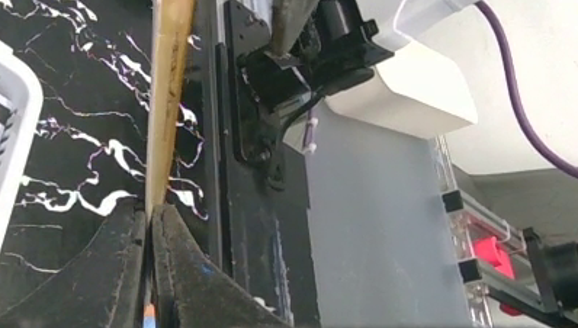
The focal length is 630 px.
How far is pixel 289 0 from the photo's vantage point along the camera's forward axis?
0.153 meters

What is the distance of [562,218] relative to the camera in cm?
233.5

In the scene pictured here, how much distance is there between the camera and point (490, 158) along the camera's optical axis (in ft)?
8.578

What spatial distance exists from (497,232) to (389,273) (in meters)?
0.406

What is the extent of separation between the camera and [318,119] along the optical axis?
759 millimetres

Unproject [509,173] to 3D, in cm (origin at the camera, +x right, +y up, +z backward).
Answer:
(78.3, -3.0, -251.0)

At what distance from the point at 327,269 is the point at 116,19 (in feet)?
1.059

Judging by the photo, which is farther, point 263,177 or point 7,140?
point 263,177

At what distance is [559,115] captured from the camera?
259.0cm

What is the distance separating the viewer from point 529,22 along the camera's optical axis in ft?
8.940

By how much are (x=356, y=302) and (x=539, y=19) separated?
2344mm

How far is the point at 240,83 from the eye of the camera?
24.38 inches

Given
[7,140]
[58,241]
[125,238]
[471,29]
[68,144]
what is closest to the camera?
[125,238]

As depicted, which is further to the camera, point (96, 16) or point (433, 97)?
point (433, 97)

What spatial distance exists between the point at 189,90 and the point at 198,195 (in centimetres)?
10.4

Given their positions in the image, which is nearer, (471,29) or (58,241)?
(58,241)

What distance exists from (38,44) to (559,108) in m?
2.470

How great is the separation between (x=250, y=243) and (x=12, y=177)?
27.2cm

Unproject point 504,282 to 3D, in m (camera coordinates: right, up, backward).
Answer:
(0.317, -0.178, -1.045)

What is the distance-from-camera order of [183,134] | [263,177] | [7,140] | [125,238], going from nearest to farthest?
[125,238] < [7,140] < [183,134] < [263,177]

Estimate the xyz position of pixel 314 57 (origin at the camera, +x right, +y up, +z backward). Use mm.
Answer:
(21, 98, -586)

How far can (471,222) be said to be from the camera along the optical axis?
3.457ft

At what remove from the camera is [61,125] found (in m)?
0.419
